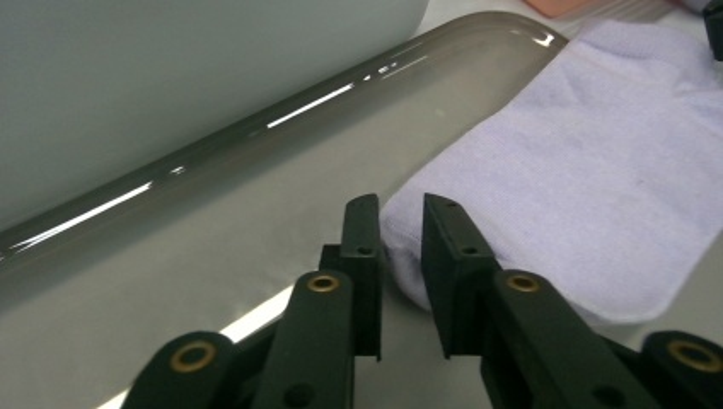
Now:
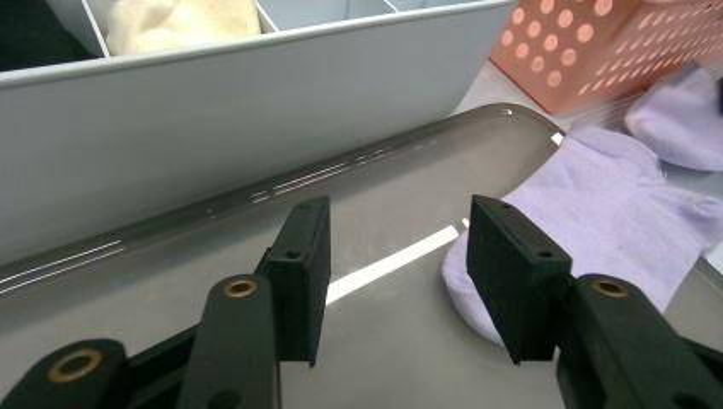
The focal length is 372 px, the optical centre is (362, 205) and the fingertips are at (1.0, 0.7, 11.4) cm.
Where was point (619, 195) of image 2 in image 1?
[645, 109]
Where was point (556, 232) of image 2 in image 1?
[548, 166]
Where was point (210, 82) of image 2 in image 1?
out of view
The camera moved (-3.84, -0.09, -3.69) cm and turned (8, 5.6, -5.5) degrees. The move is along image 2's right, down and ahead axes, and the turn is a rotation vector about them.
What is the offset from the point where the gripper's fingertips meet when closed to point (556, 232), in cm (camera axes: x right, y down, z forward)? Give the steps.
Match in image 1: (548, 166)
Lens distortion: small
With the camera's turn undone = (548, 166) rotated by (-8, -5.6, 5.5) degrees = (505, 234)
Shift in x = 505 − 556 = -51 px
Pixels from centre = 505 − 362 = 143 px
Depth = (focal length × move right − pixels from centre × move ahead) / shift = (372 × (-3.84) − 143 × (-3.69)) / (-51) = (-1428.48 − (-527.67)) / (-51) = -900.81 / (-51) = 17.7 cm
Right of the camera = (x − centre x) × depth / focal length = (556 − 362) × 17.7 / 372 = 9.2 cm
Down from the camera = (y − centre y) × depth / focal length = (232 − 205) × 17.7 / 372 = 1.3 cm
From the fingertips = (right, down, depth) − fingertips = (9.2, 1.3, 17.7) − (1.0, 0.7, 11.4) = (8.2, 0.6, 6.3) cm
If I closed now, would that point be between the fingertips? no
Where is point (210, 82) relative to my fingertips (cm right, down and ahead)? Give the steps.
Match in image 1: out of view, so can't triangulate
Estimated depth ≈ 11.1 cm
Right of the camera = (x − centre x) × depth / focal length = (210 − 362) × 11.1 / 372 = -4.5 cm
Down from the camera = (y − centre y) × depth / focal length = (82 − 205) × 11.1 / 372 = -3.7 cm
From the fingertips = (right, down, depth) − fingertips = (-4.5, -3.7, 11.1) − (1.0, 0.7, 11.4) = (-5.5, -4.4, -0.3) cm
If I closed now, would that point be between the fingertips? no
